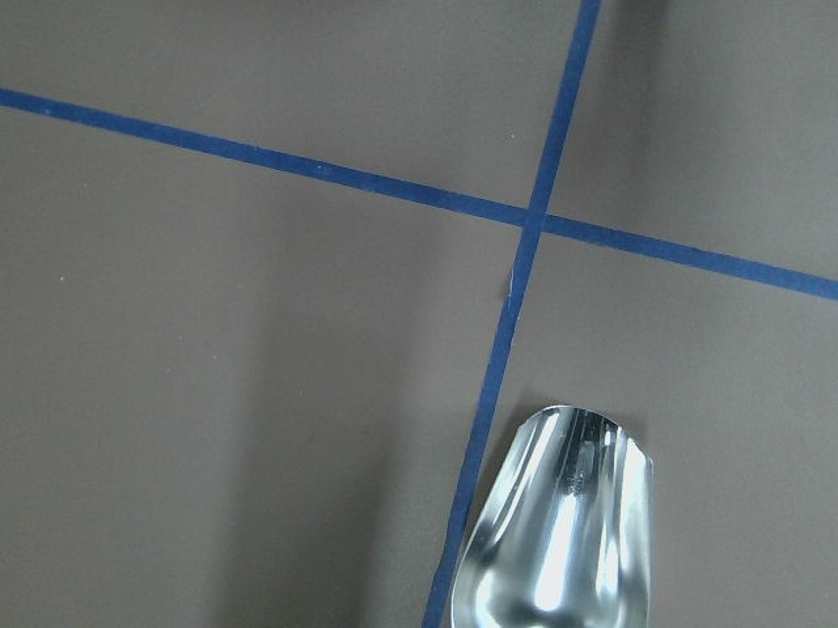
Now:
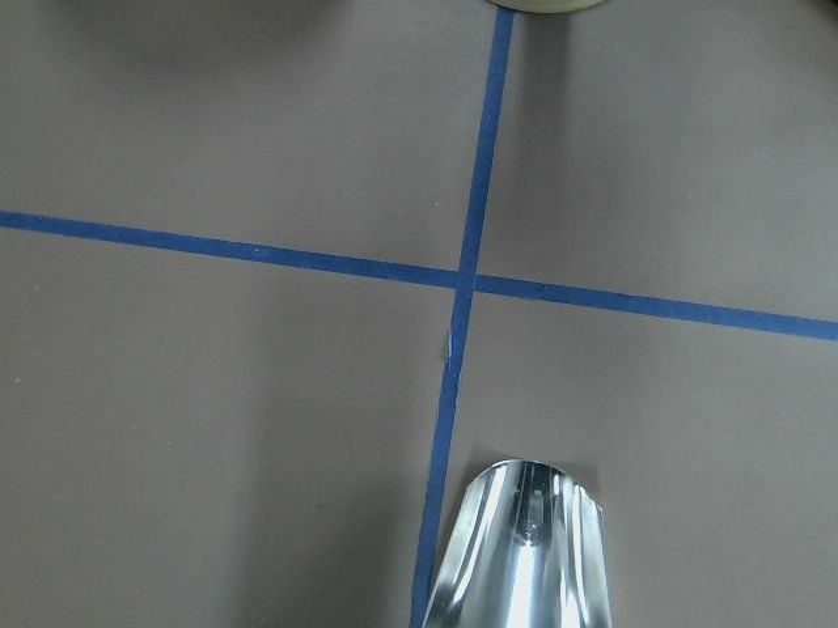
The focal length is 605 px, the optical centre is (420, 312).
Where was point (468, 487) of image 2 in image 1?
[519, 428]
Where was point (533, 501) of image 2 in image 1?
[583, 450]
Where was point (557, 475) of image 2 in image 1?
[609, 426]
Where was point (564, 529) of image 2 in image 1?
[612, 479]
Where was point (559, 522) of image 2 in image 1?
[607, 473]
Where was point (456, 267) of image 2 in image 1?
[526, 205]
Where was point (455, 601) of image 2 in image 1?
[495, 538]
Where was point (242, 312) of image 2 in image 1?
[299, 230]
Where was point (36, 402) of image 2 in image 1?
[79, 303]
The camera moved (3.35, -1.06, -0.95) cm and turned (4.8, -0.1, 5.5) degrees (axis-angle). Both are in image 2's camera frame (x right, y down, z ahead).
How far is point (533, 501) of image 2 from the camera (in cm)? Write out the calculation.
Match in image 1: (583, 450)
Lens distortion: small
With the camera's turn undone = (583, 450) rotated by (-4.8, 0.1, -5.5) degrees = (603, 488)
Shift in x = 603 - 533 = 70 px
Pixels from centre = 603 - 420 = 183 px
Depth = (focal length × move right - pixels from centre × move ahead) / shift = (605 × 3.35 - 183 × (-0.95)) / 70 = (2026.75 - (-173.85)) / 70 = 2200.6 / 70 = 31.4 cm
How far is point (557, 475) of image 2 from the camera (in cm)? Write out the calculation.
Match in image 1: (609, 426)
Lens distortion: small
With the camera's turn undone = (609, 426) rotated by (-4.8, 0.1, -5.5) degrees = (626, 460)
Shift in x = 626 - 557 = 69 px
Pixels from centre = 626 - 420 = 206 px
Depth = (focal length × move right - pixels from centre × move ahead) / shift = (605 × 3.35 - 206 × (-0.95)) / 69 = (2026.75 - (-195.7)) / 69 = 2222.45 / 69 = 32.2 cm
